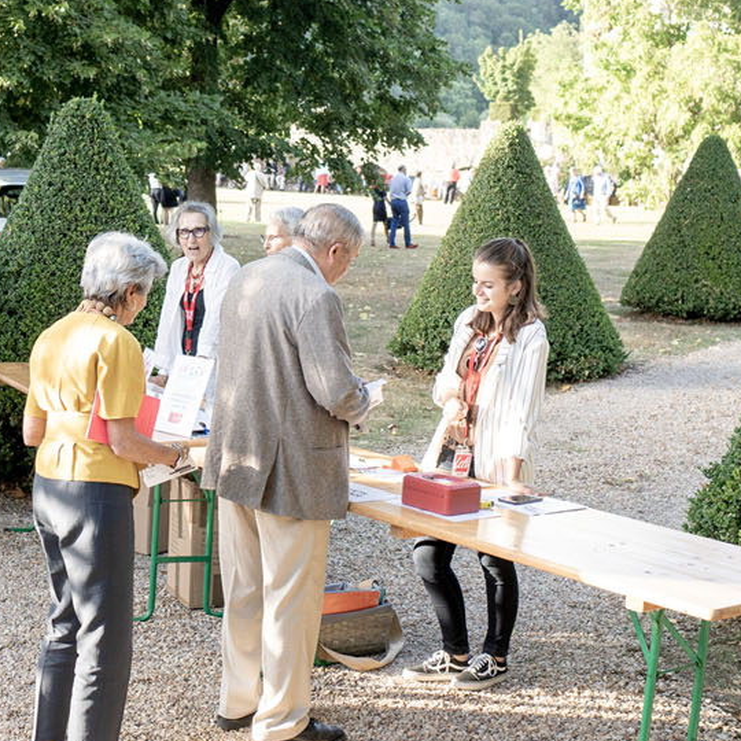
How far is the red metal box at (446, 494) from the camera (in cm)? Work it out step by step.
Edges: (402, 487), (480, 500)
Actual size: about 29.2 cm
Apparent size = sqrt((480 - 402)^2 + (500 - 487)^2) = 79 px
Focal length: about 1430 px
Depth = focal length * actual size / apparent size = 1430 * 29.2 / 79 = 528.6 cm
